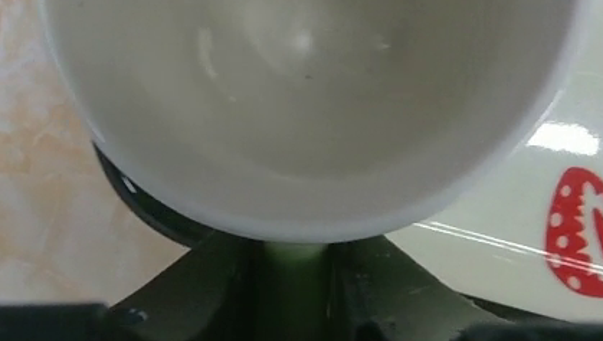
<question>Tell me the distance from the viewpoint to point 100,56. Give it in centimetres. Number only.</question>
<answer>9.6</answer>
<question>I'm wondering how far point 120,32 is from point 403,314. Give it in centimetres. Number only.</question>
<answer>6.3</answer>
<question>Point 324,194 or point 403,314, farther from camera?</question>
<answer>point 324,194</answer>
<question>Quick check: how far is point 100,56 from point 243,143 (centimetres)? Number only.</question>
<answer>2.9</answer>
